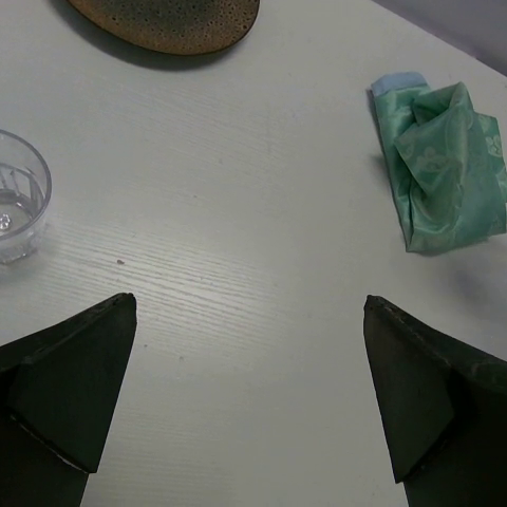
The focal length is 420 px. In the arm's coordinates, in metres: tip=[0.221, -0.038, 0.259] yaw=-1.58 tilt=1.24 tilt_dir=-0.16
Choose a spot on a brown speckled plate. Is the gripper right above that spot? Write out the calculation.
Brown speckled plate: pixel (175, 26)
Where the gripper would land: (141, 356)
Error right in the image ≈ -0.001 m
Error up in the image ≈ 0.358 m
Image right, in the arm's axes = (cos(yaw), sin(yaw)) = (cos(-1.58), sin(-1.58)) = (-0.009, -1.000)
Image up, in the arm's axes = (-sin(yaw), cos(yaw)) = (1.000, -0.009)
Move = error right · image right + error up · image up = -0.001 · (-0.009, -1.000) + 0.358 · (1.000, -0.009) = (0.358, -0.002) m
New position = tip + move = (0.221, -0.038) + (0.358, -0.002) = (0.579, -0.040) m
Length of the move = √(0.358² + (-0.002)²) = 0.358 m
Lined up (within 0.02 m)? 0.358 ≥ 0.02, so no
